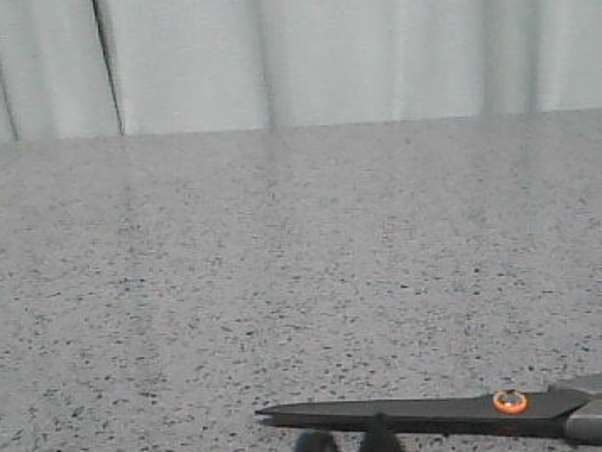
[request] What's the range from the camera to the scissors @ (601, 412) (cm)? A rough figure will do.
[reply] 25cm
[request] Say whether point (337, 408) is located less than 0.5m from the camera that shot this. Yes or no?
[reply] yes
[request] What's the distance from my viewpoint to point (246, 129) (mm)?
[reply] 607mm
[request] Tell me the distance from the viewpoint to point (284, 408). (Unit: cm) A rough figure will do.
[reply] 27cm
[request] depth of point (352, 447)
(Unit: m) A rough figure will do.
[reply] 0.10m
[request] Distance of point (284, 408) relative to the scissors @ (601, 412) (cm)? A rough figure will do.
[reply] 10cm
